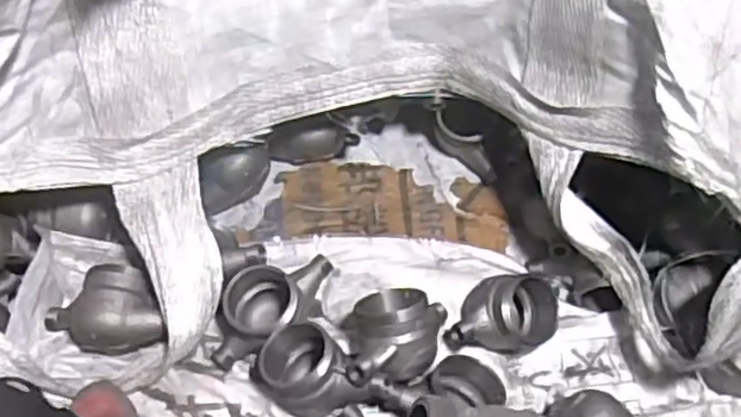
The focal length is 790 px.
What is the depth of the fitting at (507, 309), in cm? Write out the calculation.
Edges: (444, 332), (555, 332)
Actual size ≈ 12.5 cm
Size in the image = 555 - 444 = 111 px
Distance from the camera = focal length · actual size / size in the image = 790 · 12.5 / 111 = 89.0 cm
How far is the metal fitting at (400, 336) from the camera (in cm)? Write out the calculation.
Edges: (339, 324), (442, 324)
Actual size ≈ 11.0 cm
Size in the image = 442 - 339 = 103 px
Distance from the camera = focal length · actual size / size in the image = 790 · 11.0 / 103 = 84.4 cm
